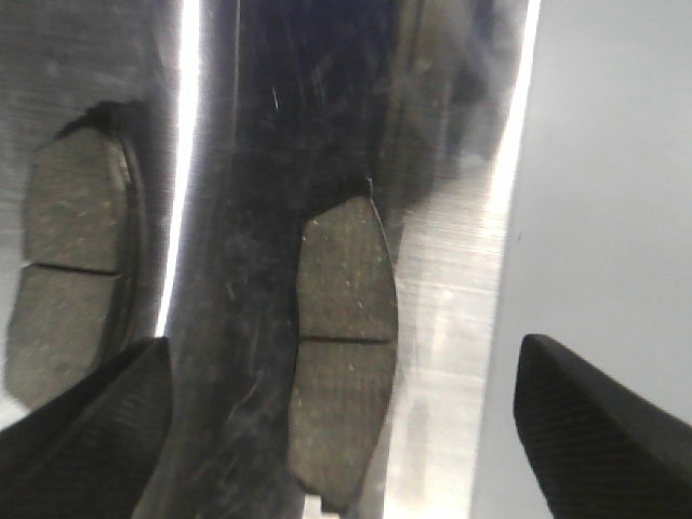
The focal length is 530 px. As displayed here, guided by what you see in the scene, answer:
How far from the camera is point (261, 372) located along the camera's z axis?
7.88 inches

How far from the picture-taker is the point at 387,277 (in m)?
0.186

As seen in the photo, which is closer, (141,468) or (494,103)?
(141,468)

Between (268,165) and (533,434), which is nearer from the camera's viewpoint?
(533,434)

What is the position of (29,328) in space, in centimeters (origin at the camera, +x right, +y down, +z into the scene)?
(-11.1, 3.0, 19.1)

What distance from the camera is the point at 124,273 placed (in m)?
0.188

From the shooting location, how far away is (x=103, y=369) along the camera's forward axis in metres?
0.094

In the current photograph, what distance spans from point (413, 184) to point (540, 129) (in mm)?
52

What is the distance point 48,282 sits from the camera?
191mm

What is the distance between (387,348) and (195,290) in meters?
0.075

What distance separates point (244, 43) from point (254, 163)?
4.5 cm

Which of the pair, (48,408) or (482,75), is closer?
(48,408)

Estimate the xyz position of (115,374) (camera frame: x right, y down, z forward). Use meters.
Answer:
(-0.039, 0.022, 0.091)

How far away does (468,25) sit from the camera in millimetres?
200

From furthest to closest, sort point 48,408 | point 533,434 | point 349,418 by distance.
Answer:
point 349,418, point 533,434, point 48,408

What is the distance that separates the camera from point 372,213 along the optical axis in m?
0.189

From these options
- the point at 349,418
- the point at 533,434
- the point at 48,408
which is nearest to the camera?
the point at 48,408

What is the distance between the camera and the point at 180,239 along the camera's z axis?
0.197 metres

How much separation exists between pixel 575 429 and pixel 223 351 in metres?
0.140

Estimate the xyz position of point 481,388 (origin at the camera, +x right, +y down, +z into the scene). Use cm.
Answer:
(4.9, 5.3, 19.3)

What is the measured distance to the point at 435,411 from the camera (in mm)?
192

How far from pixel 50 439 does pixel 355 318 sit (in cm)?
12.1

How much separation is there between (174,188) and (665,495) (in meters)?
0.174
